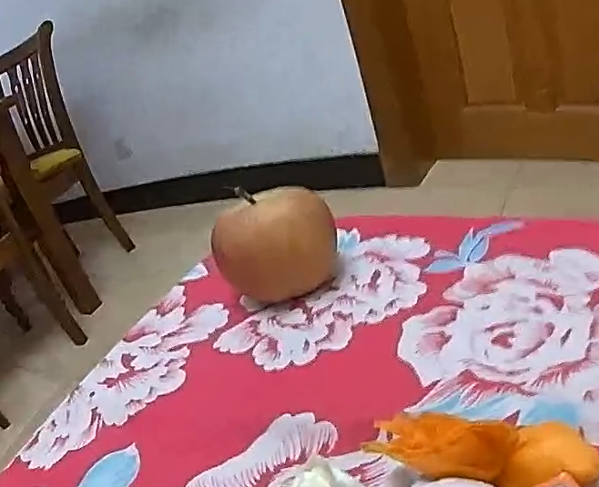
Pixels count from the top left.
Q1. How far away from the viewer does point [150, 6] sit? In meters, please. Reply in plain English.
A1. The photo places point [150, 6] at a depth of 1.81 m.

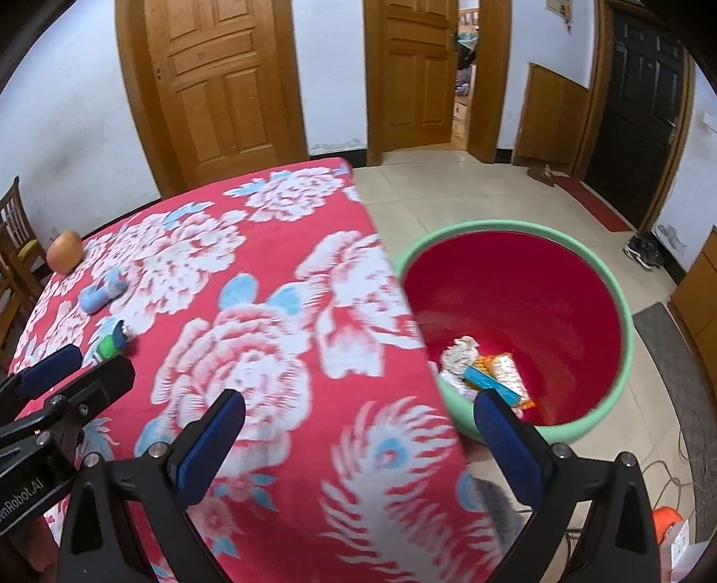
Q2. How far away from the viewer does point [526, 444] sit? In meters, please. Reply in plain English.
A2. The photo places point [526, 444] at a depth of 0.06 m.

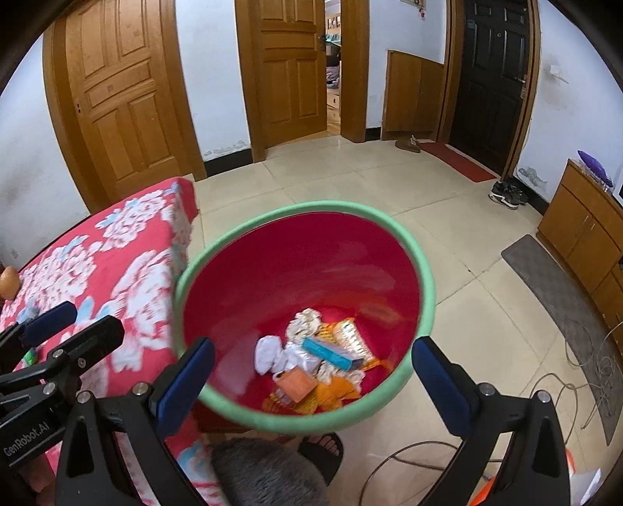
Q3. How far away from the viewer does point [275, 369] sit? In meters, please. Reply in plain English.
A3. The photo places point [275, 369] at a depth of 0.36 m.

